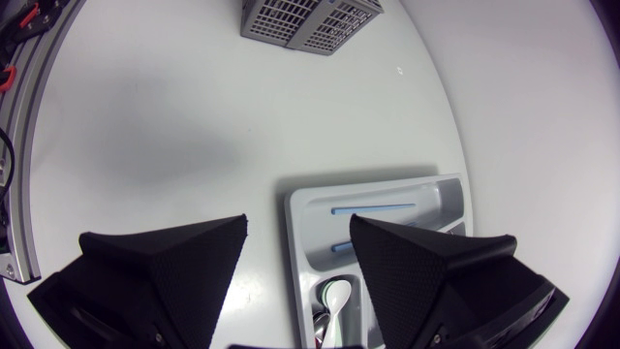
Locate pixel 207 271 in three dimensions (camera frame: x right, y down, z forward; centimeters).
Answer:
(-3.5, 4.1, 7.1)

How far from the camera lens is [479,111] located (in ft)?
1.55

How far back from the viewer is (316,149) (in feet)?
0.86

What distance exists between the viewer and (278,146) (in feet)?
0.78

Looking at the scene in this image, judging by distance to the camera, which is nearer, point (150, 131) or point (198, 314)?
point (198, 314)

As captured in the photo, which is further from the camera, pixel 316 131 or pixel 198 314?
pixel 316 131

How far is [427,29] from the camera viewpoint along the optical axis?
22.34 inches

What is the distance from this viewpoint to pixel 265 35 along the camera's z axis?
245mm

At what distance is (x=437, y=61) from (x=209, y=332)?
31.82 inches

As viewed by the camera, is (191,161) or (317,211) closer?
(191,161)

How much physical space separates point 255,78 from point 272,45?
6.6 centimetres

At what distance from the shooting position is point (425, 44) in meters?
0.59

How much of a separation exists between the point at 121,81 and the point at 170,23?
0.10 metres

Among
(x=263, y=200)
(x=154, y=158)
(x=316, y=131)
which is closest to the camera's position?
(x=154, y=158)

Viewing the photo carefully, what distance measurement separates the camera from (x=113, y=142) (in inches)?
6.03

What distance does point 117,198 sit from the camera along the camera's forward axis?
0.15m

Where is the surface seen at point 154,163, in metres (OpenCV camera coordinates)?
(-0.136, 0.000, 0.172)

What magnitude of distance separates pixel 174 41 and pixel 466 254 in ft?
0.99

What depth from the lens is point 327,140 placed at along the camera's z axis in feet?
0.90

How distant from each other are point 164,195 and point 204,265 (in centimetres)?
13.6

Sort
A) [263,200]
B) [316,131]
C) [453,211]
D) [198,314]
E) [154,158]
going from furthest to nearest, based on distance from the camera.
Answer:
1. [453,211]
2. [316,131]
3. [263,200]
4. [154,158]
5. [198,314]

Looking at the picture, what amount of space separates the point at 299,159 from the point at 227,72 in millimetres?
131

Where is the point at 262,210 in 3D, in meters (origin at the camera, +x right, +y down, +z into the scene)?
(-0.039, 0.047, 0.214)
